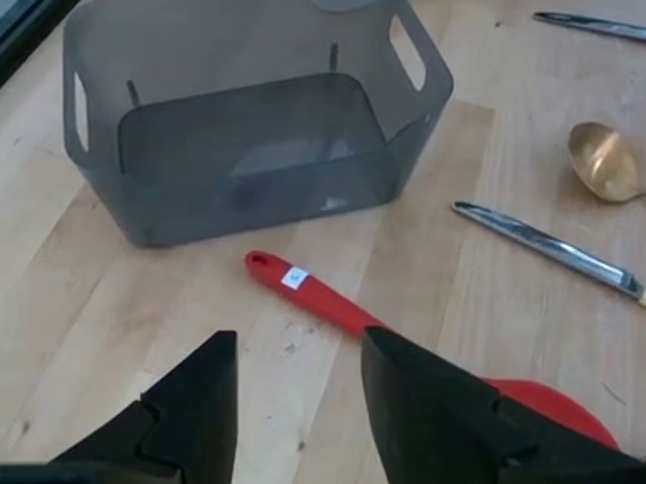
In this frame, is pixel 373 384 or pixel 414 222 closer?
pixel 373 384

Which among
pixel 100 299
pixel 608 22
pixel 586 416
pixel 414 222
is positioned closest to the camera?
pixel 586 416

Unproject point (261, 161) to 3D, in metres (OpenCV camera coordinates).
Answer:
(-0.041, -0.053, 0.351)

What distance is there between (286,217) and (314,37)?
0.135 meters

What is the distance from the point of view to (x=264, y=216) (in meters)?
0.312

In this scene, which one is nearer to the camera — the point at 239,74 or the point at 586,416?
the point at 586,416

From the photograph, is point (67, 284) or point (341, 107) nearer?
point (67, 284)

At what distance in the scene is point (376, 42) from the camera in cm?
36.0

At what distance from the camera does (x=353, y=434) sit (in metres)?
0.261

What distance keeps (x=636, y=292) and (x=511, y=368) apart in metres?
0.082

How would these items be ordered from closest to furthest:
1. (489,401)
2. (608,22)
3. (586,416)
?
1. (489,401)
2. (586,416)
3. (608,22)

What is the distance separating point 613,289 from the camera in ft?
1.028

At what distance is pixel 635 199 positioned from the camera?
348 mm

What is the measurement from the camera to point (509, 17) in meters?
0.440

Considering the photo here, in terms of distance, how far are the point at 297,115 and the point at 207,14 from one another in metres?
0.088

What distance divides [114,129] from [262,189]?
133mm

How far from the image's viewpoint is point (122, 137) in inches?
13.90

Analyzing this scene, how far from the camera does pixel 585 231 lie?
334mm

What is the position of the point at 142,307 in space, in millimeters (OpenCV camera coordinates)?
(-100, 37, 290)

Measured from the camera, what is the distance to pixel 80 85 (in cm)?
29.6

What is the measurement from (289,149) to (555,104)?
0.182 metres

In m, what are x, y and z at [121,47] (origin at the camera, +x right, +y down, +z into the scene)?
(-0.128, -0.124, 0.330)
